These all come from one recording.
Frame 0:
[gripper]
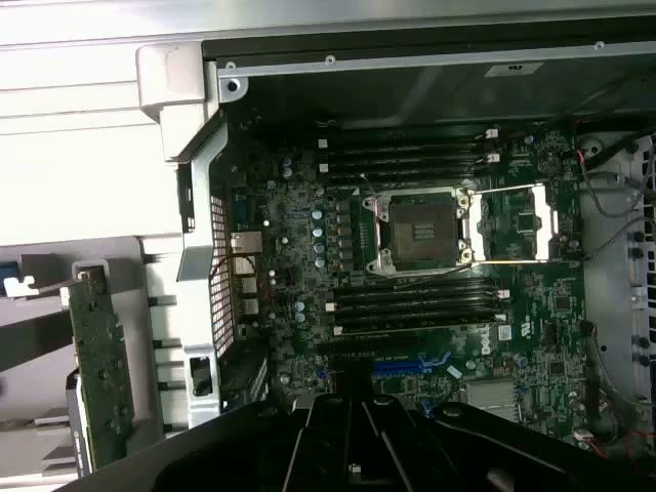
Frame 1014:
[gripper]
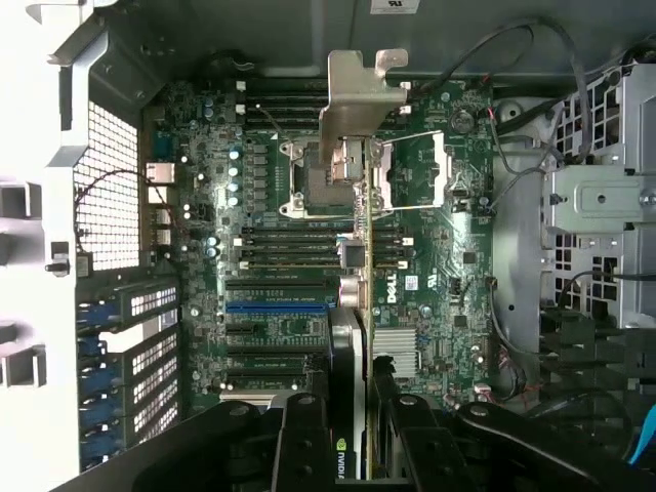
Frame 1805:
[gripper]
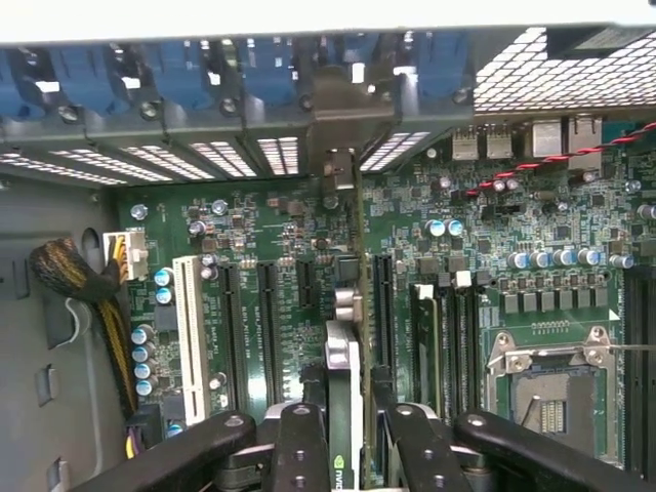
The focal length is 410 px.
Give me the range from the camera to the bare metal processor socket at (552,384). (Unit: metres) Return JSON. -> {"estimate_m": 0.227}
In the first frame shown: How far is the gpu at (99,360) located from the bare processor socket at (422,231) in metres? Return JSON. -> {"estimate_m": 0.281}
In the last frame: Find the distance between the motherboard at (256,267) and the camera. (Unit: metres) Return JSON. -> {"estimate_m": 0.211}
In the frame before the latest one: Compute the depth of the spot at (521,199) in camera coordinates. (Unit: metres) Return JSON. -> {"estimate_m": 0.379}
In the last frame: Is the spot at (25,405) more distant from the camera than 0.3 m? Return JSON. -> {"estimate": false}
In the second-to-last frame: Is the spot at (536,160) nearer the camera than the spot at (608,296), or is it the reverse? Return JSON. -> {"estimate": "spot at (608,296)"}
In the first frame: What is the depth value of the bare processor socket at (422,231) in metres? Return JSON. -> {"estimate_m": 0.350}
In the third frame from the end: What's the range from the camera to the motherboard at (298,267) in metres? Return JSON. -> {"estimate_m": 0.351}
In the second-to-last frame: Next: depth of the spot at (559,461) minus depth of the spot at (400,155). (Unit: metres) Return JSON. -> {"estimate_m": -0.285}
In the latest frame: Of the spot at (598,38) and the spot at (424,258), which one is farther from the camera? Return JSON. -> {"estimate": "spot at (424,258)"}
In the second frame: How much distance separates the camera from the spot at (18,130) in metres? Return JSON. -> {"estimate_m": 0.383}
